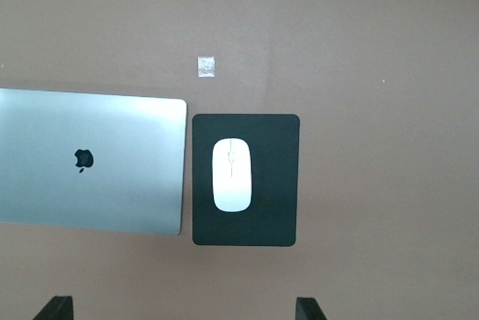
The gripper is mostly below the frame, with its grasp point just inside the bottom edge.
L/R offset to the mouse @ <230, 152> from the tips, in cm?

right by 4.3

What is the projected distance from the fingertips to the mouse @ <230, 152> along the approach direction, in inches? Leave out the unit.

16.5

